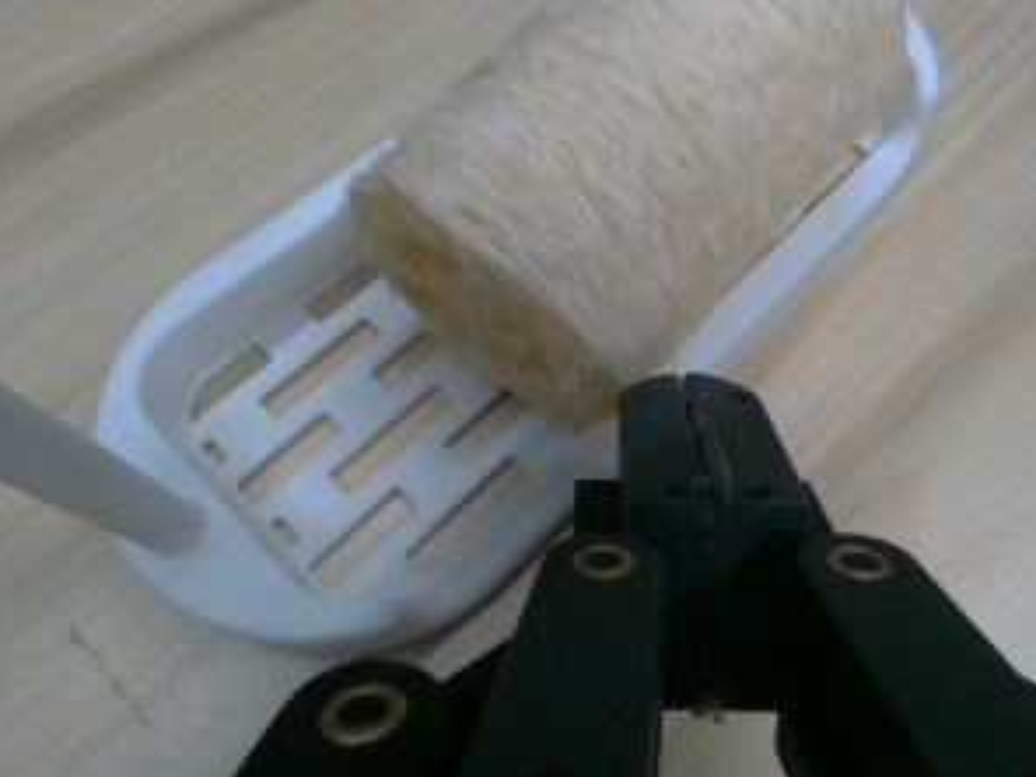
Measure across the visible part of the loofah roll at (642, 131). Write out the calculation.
True size: about 4.6 cm
Endpoints: (532, 21), (762, 251)
Apparent size = sqrt((762 - 532)^2 + (251 - 21)^2) = 325 px
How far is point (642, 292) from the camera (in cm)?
10.3
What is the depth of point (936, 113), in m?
0.163
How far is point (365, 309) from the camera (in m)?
0.133
